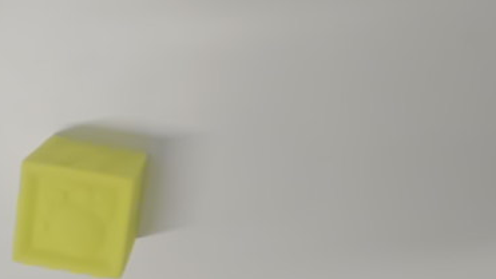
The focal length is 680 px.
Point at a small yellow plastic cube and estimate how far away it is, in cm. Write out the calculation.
Pixel: (79, 207)
Edges: (67, 268), (89, 143)
Size in the image = sqrt((89 - 67)**2 + (268 - 143)**2) = 127 px
True size ~ 6.8 cm
Depth = focal length * true size / size in the image = 680 * 6.8 / 127 = 36.4 cm
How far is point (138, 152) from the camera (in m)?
0.37
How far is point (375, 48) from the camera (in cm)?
35.5
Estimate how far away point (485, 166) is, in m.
0.37
